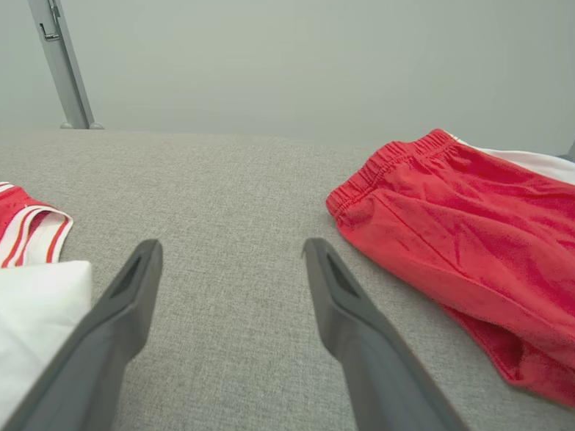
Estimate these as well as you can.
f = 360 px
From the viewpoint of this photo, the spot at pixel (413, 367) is 7 cm away.
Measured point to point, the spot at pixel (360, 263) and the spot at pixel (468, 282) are 7 cm apart.
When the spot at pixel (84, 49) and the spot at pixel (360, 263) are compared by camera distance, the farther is the spot at pixel (84, 49).
